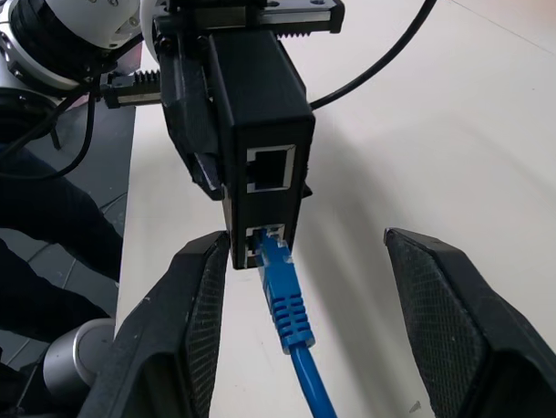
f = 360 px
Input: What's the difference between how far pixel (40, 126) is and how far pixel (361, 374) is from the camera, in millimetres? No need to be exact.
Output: 63 millimetres
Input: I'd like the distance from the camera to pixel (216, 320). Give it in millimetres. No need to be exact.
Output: 84 millimetres
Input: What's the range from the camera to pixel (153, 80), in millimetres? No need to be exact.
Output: 143 millimetres
